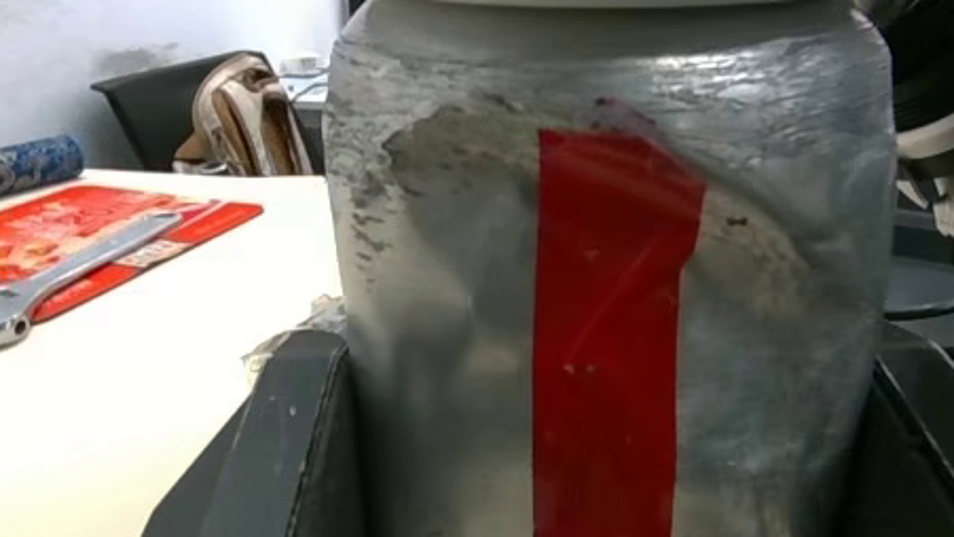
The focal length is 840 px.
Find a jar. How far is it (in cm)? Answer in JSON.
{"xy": [610, 392], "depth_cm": 6.5}
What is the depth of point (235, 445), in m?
0.07
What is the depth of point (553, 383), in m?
0.07
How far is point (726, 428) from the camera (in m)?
0.07
